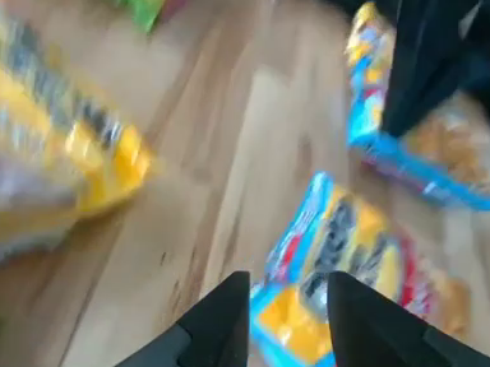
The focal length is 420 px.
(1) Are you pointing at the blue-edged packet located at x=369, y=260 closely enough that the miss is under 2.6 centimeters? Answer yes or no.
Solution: no
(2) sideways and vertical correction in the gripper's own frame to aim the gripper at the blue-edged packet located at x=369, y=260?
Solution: right 4.6 centimeters; down 3.5 centimeters
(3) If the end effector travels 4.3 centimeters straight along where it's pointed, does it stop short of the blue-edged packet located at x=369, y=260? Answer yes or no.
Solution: yes
